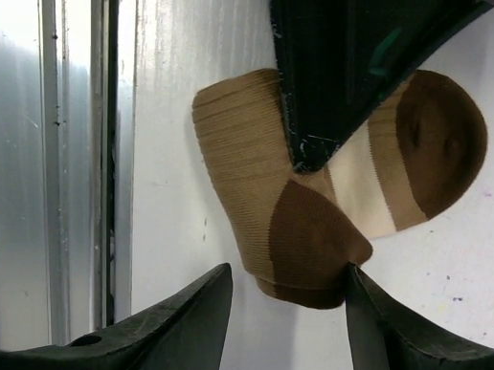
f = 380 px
Q1. if the hand moves 0.05 meters straight ahead, does it still fall short of the sock at pixel 411,162
A1. yes

Q2. What lateral offset do the fingertips have to make up to be aligned with the sock at pixel 411,162 in meters? Number only. Count left as positive.
A2. -0.059

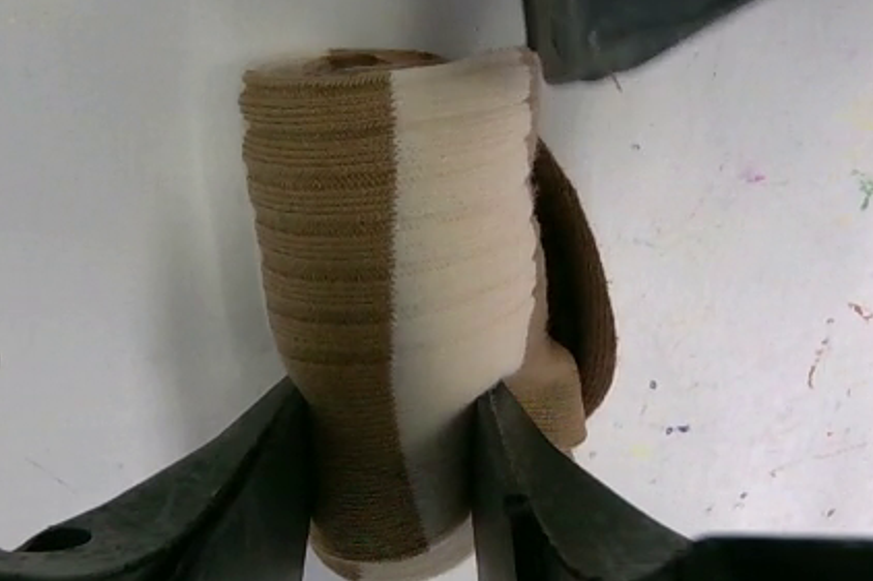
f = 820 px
Q3. What lateral offset do the fingertips have to make up to be aligned with the brown-and-tan striped sock in meters? Number only. Positive means left.
A3. -0.005

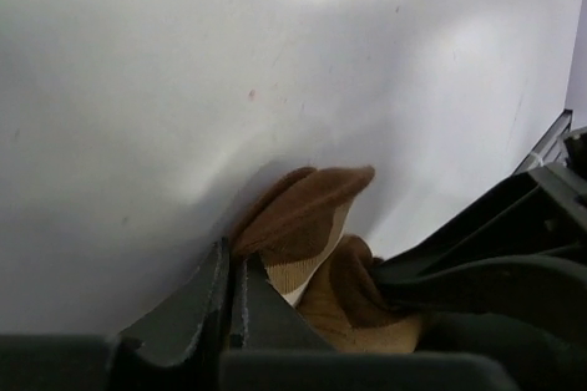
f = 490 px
Q4. What lateral offset do the fingertips have to make up to be aligned with the brown sock at pixel 293,224 in meters? Number only. Use signs: + is left.
A4. -0.017

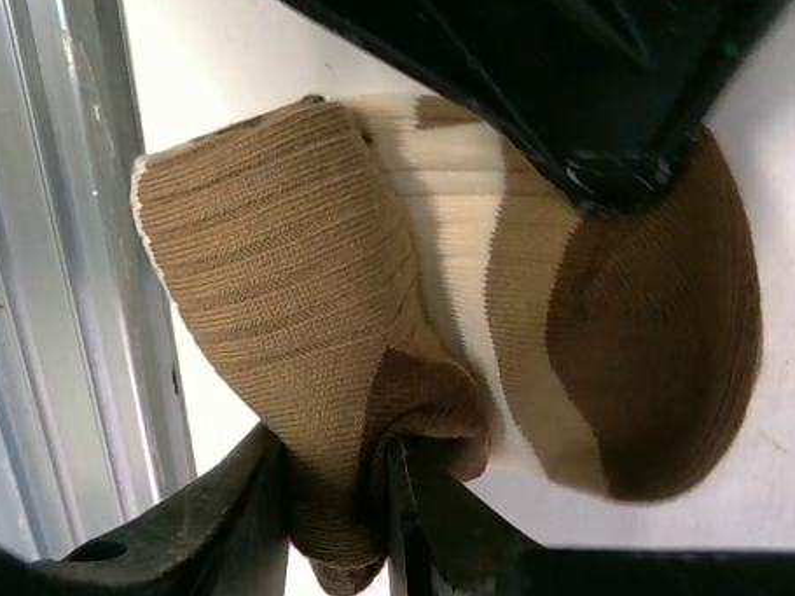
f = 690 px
Q5. What lateral offset do the fingertips have to make up to be aligned with the brown sock at pixel 273,222 in meters? Number only. Count left as positive.
A5. 0.010

